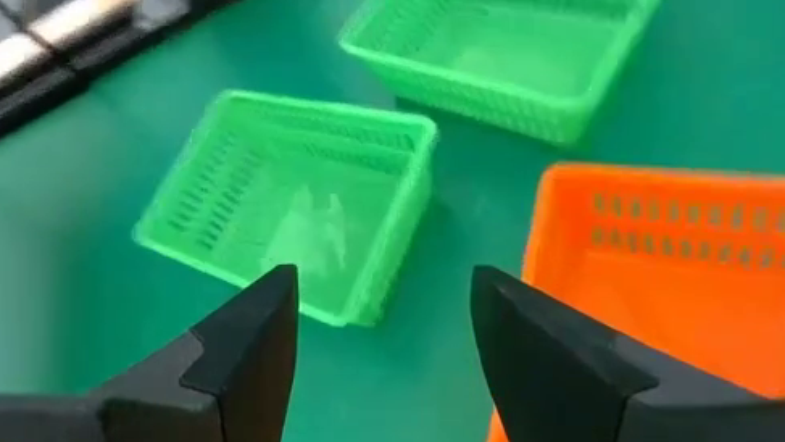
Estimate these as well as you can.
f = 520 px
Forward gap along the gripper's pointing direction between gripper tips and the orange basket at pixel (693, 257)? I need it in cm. 11.3
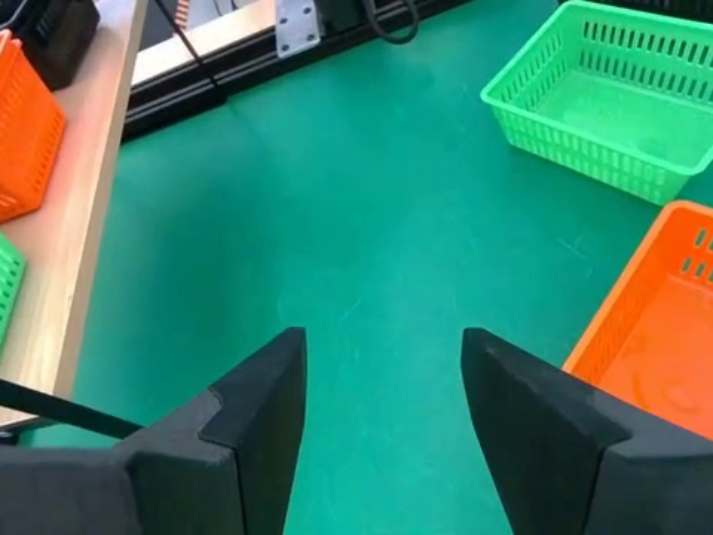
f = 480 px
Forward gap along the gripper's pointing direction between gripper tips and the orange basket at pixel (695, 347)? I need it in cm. 15.1
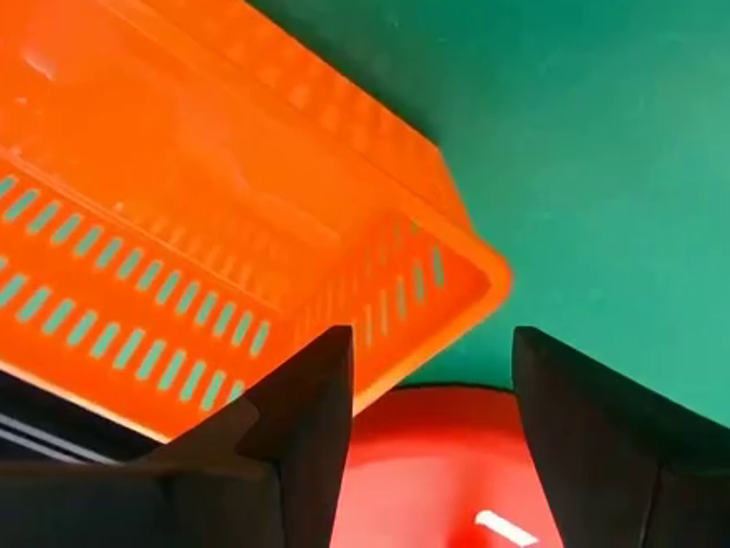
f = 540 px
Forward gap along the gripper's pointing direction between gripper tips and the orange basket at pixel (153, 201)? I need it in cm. 9.2
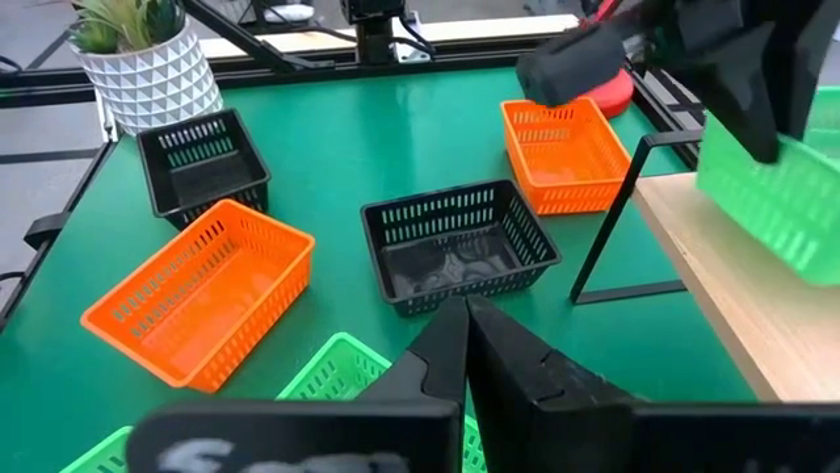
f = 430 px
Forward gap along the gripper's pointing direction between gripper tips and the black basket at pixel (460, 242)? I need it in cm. 30.4
